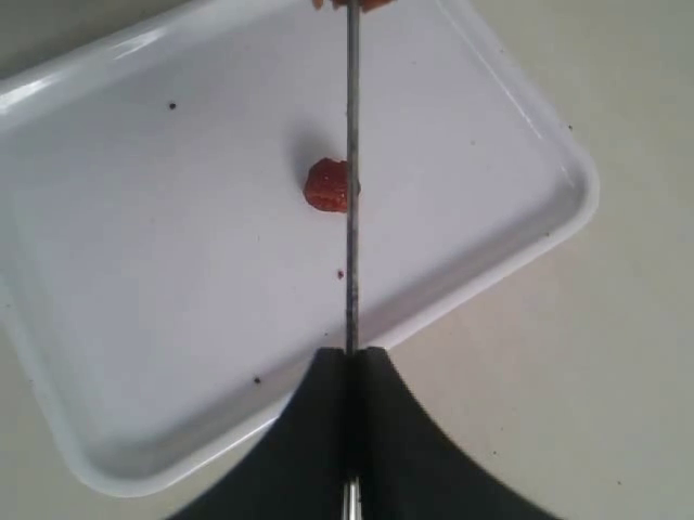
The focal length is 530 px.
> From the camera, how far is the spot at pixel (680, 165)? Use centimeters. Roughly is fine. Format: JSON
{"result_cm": 27}
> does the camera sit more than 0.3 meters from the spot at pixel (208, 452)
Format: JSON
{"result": false}
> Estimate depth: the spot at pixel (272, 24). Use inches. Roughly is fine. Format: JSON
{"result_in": 11}
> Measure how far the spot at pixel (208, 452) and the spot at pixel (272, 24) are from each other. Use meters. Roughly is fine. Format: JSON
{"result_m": 0.20}
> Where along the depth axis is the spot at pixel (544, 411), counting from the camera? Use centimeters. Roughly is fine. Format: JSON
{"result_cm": 23}
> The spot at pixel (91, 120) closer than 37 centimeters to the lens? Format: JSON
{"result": true}
